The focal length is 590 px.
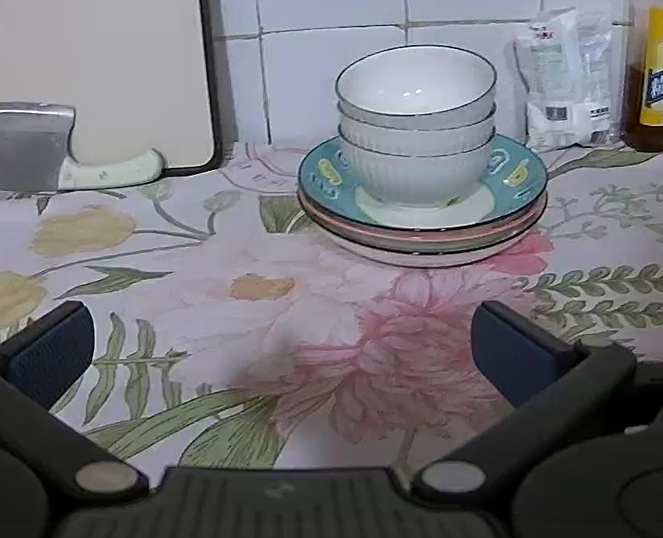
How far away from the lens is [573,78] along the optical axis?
55.3 cm

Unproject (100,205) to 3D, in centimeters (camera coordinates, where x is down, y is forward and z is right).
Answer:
(-5.6, 52.5, -21.5)

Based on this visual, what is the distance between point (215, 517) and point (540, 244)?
1.405 feet

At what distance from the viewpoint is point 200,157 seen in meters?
0.574

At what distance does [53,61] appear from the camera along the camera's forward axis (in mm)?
529

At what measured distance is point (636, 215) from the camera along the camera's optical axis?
471 mm

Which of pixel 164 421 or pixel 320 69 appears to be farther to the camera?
pixel 320 69

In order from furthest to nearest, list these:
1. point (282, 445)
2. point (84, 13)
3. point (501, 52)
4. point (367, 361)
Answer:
point (501, 52), point (84, 13), point (367, 361), point (282, 445)

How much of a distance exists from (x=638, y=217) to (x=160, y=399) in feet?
1.334

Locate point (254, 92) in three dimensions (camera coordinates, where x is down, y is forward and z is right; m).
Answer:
(-0.186, 0.602, -0.080)

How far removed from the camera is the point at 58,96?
0.546 m

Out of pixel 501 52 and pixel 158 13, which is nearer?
pixel 158 13

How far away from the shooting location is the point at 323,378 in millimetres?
341

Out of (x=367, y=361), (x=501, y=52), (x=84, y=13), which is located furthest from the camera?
(x=501, y=52)

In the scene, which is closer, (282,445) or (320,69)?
(282,445)

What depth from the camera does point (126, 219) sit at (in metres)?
0.506

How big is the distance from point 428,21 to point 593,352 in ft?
1.759

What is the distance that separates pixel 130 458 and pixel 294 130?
0.424 m

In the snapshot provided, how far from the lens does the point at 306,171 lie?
1.535 ft

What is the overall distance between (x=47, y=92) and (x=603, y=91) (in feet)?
1.923

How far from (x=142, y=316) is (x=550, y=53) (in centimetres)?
45.6

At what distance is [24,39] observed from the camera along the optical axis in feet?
1.700

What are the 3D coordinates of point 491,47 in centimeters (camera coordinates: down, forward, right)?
(-22.6, 57.8, 17.2)
